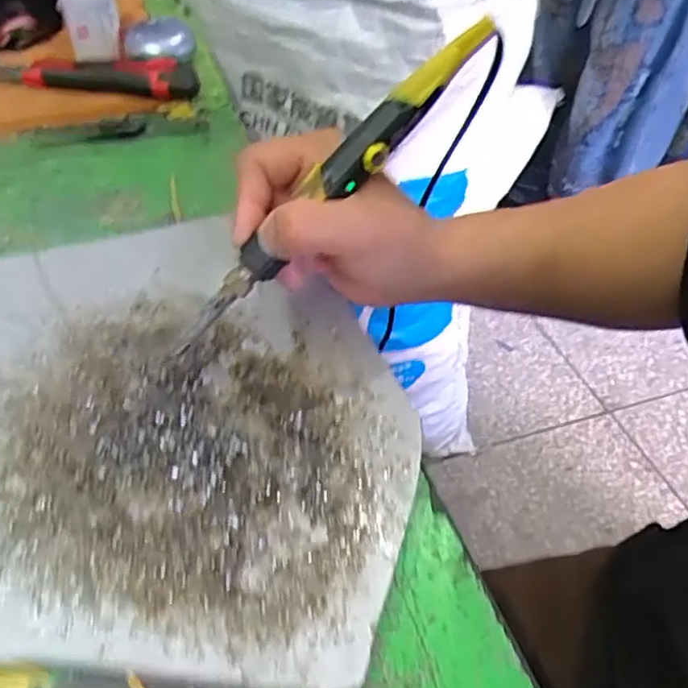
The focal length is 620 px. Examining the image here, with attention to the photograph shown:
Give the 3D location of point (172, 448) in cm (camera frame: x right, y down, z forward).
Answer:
(-7.7, 4.7, 27.5)

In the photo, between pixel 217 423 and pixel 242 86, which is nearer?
pixel 217 423

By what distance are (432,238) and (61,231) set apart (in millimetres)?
245

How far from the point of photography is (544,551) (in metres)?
1.010

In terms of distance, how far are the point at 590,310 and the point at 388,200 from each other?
14.1 centimetres

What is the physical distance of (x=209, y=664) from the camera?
21.6 centimetres

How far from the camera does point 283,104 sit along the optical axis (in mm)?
628

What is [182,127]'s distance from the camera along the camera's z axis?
0.487 meters

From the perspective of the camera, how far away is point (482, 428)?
1.180 meters

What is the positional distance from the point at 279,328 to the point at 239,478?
0.099m

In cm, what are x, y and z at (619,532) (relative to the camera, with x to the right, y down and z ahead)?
(46.0, 31.7, 104.9)

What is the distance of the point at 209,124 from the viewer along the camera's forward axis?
48.5 centimetres

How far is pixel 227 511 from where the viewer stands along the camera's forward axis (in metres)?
0.255

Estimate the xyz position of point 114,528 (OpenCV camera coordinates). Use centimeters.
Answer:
(-9.3, 7.5, 24.7)

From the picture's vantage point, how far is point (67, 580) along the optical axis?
231 millimetres

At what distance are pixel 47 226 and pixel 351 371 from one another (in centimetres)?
23.1

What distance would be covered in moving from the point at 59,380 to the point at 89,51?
0.354 m

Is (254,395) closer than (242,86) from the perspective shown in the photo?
Yes

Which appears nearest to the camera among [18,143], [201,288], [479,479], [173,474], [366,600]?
[366,600]

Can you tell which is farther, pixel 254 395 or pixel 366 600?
pixel 254 395

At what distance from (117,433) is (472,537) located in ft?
2.797

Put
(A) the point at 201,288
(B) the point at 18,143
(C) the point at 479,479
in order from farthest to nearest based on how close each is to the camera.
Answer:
(C) the point at 479,479
(B) the point at 18,143
(A) the point at 201,288

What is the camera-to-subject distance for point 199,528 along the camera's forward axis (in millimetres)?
250
